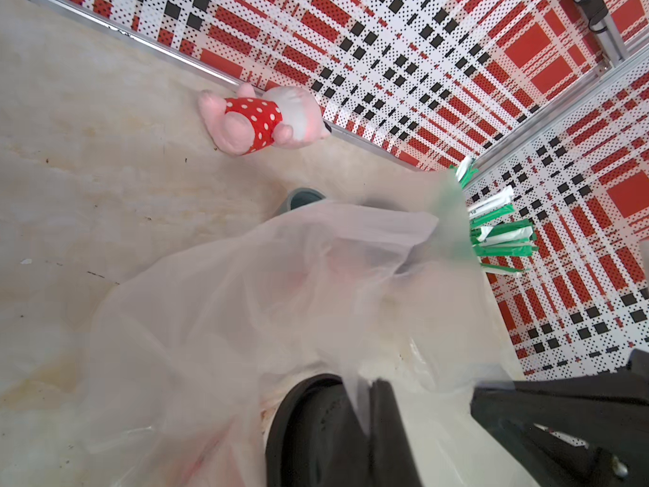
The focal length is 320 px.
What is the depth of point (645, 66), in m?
0.664
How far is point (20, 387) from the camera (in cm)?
23.5
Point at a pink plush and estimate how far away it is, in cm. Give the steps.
Pixel: (251, 122)
Edge pixels: (205, 123), (320, 110)
Size in the image = √((320 - 205)² + (123 - 110)²) = 116 px
Physical size ≈ 16.6 cm
Depth = focal length × physical size / size in the image = 320 × 16.6 / 116 = 45.8 cm
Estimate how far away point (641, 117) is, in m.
0.656
